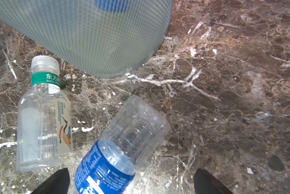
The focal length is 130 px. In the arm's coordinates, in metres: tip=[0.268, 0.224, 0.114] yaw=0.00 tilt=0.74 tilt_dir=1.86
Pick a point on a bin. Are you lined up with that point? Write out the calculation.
Bin: pixel (87, 22)
Spot straight below the gripper: (141, 161)
Offset right in the picture ≈ -0.033 m
Offset up in the picture ≈ 0.115 m
Picture right, in the arm's axes = (cos(yaw), sin(yaw)) = (cos(0.00), sin(0.00)) = (1.000, 0.000)
Picture up, in the arm's axes = (-sin(yaw), cos(yaw)) = (0.000, 1.000)
Move = offset right × picture right + offset up × picture up = -0.033 × (1.000, 0.000) + 0.115 × (0.000, 1.000) = (-0.033, 0.115) m
Target = tip + move = (0.268, 0.224) + (-0.033, 0.115) = (0.235, 0.339) m
Length of the move = √((-0.033)² + 0.115²) = 0.120 m
Lined up (within 0.02 m)? 0.120 ≥ 0.02, so no
